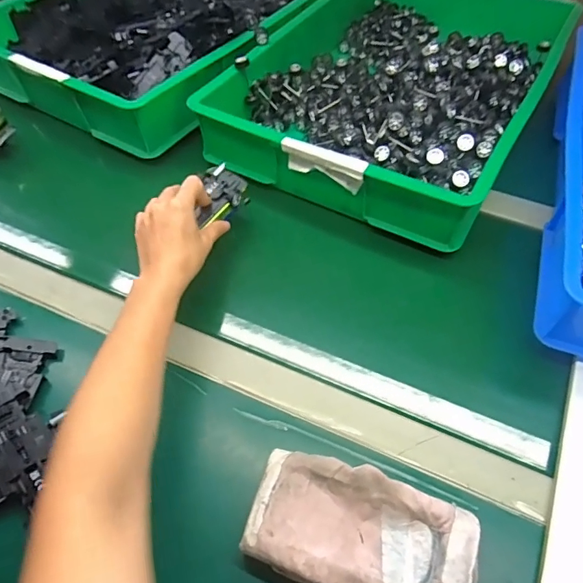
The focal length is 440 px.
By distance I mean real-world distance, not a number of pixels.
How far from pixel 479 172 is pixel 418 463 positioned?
31.2 cm

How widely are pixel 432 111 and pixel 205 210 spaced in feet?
0.930

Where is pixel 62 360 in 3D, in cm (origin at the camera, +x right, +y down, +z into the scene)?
(-22.0, 7.0, 43.2)

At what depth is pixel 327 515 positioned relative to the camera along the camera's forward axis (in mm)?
314

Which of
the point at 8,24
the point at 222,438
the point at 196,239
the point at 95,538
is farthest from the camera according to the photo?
the point at 8,24

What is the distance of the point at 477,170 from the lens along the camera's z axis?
0.482 meters

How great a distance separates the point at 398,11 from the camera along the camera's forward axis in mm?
853

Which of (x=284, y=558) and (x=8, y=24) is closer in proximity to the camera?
(x=284, y=558)

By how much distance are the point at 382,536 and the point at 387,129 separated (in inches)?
16.59

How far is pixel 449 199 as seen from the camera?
456 millimetres

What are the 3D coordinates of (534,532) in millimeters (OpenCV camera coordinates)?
(192, 190, 314)

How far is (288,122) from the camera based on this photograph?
2.143 feet

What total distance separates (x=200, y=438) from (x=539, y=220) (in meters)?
0.462

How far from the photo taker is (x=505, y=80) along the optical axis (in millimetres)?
578

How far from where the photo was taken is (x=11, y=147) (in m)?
0.655

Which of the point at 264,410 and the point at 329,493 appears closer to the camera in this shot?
the point at 329,493

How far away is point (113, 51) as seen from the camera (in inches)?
26.52

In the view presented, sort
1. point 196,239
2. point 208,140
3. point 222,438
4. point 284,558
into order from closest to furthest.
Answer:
point 284,558, point 222,438, point 196,239, point 208,140

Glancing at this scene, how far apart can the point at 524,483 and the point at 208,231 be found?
1.233 feet

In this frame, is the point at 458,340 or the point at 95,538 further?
the point at 458,340

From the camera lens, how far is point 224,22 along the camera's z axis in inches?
28.00

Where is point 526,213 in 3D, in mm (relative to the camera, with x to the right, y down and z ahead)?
(293, -93, 546)

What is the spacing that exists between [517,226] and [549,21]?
0.442 meters
